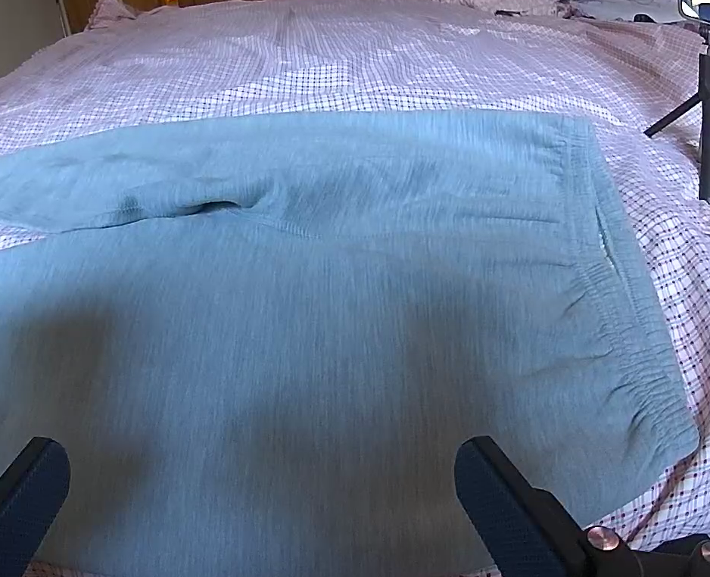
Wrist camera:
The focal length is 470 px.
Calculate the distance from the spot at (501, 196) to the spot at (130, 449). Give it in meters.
Straight line: 0.275 m.
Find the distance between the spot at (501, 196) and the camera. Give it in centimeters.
Close to 30.9 cm.
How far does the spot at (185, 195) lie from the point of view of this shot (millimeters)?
That's 290 mm.
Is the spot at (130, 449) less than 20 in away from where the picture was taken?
yes
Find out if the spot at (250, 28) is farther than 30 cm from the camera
yes
